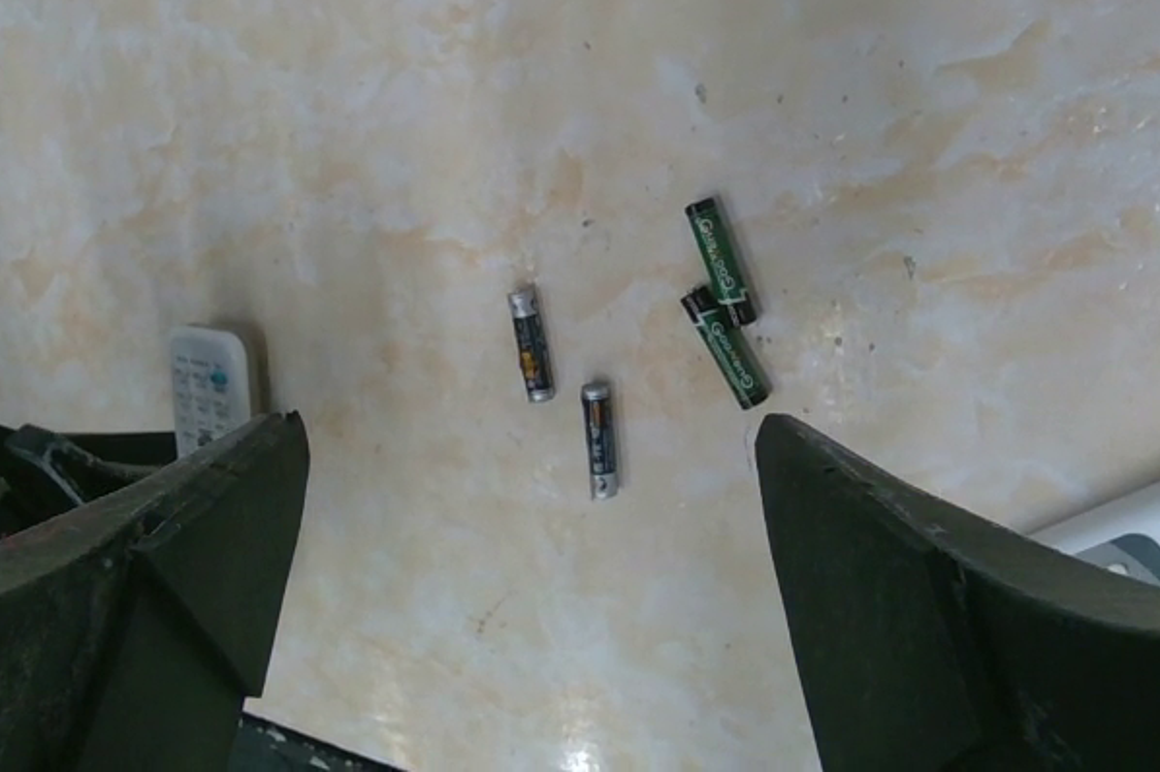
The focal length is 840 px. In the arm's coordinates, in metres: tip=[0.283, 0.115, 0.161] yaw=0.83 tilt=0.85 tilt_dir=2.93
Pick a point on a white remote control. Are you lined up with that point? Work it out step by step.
White remote control: at (212, 375)
Going straight down, the gripper lands at: (750, 315)
Gap right in the picture ≈ -0.242 m
Gap up in the picture ≈ -0.047 m
Picture right, in the arm's axes = (cos(yaw), sin(yaw)) = (cos(0.83), sin(0.83)) = (0.675, 0.738)
Picture up, in the arm's axes = (-sin(yaw), cos(yaw)) = (-0.738, 0.675)
Move = gap right × picture right + gap up × picture up = -0.242 × (0.675, 0.738) + (-0.047) × (-0.738, 0.675) = (-0.129, -0.210) m
Target = tip + move = (0.283, 0.115) + (-0.129, -0.210) = (0.154, -0.095) m
Length of the move = √((-0.129)² + (-0.210)²) = 0.246 m
Lined up (within 0.02 m)? 0.246 ≥ 0.02, so no
